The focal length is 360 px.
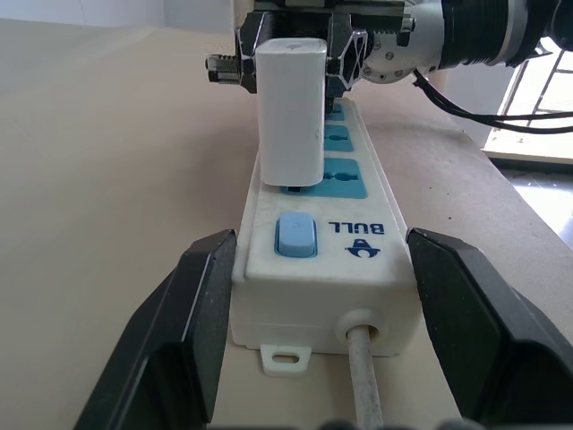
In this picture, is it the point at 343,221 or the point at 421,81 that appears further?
the point at 421,81

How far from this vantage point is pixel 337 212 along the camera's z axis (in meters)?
0.125

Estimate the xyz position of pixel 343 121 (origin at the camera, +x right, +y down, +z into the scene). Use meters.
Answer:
(0.032, -0.055, 0.204)

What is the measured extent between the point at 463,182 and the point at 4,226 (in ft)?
0.784

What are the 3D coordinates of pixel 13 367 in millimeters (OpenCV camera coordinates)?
(-79, 44, 100)

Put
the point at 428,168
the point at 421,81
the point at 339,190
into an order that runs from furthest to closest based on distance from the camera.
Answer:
the point at 421,81 → the point at 428,168 → the point at 339,190

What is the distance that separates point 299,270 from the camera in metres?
0.100

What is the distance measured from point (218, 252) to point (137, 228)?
8.4cm

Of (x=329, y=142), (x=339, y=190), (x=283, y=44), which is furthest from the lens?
(x=329, y=142)

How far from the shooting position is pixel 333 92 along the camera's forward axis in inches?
5.26

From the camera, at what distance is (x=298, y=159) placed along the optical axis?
118 millimetres

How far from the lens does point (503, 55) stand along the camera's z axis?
245 mm

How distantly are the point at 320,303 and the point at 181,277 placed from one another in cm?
4.5

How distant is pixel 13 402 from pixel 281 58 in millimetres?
119

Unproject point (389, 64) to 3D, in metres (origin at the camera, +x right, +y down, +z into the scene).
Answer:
(0.072, -0.108, 0.250)

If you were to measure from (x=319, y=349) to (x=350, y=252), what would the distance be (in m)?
0.032

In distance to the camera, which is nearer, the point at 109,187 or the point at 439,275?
the point at 439,275

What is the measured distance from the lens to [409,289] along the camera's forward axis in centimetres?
9.6

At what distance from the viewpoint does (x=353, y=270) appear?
100 millimetres

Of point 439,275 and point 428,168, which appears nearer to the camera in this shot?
point 439,275

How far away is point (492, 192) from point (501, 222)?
1.28 inches

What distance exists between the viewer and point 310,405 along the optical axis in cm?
9.7

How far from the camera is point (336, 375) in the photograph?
0.106m
